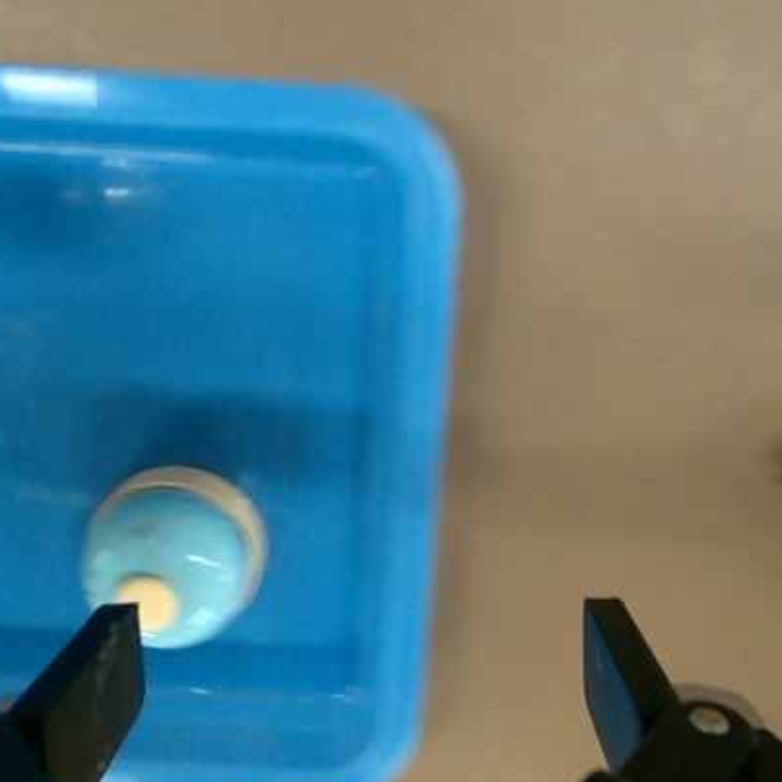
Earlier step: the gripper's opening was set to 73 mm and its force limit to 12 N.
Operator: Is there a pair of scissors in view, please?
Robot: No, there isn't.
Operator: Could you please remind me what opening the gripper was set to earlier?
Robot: 73 mm
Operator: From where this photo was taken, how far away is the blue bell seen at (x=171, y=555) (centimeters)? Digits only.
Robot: 25.4
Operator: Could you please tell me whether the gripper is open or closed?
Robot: The gripper is open.
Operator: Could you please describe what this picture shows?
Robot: A robot gripper's two black fingers are seen above a tan surface and a blue tray, which holds a rounded light blue object with a pale knob on top and a whitish rim.
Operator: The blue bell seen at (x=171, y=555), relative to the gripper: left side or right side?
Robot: left
